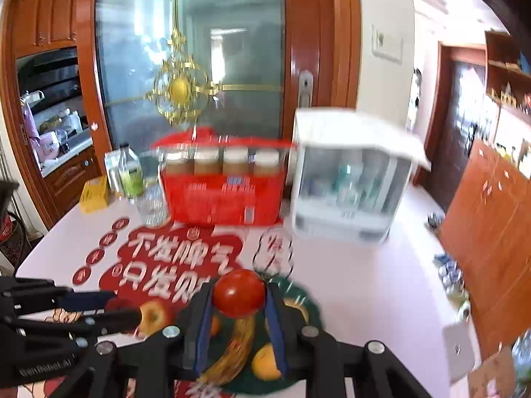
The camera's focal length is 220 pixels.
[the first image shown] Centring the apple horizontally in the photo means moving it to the right.
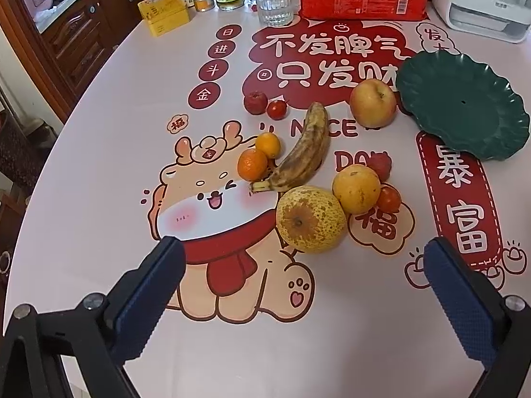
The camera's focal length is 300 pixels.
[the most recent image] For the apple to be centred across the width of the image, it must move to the left.
